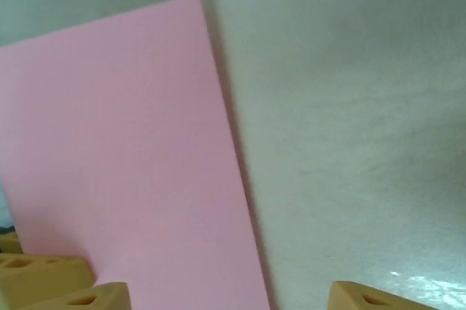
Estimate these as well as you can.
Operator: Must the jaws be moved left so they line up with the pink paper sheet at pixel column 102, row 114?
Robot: yes
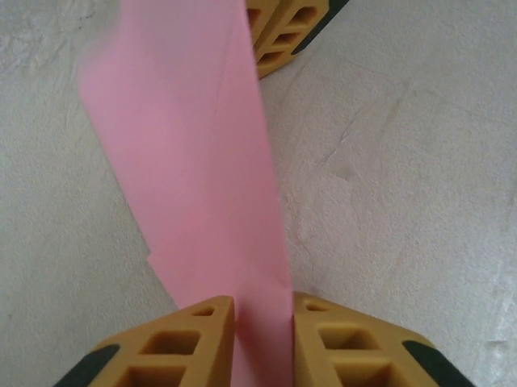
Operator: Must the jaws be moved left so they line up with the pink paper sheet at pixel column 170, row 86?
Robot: yes
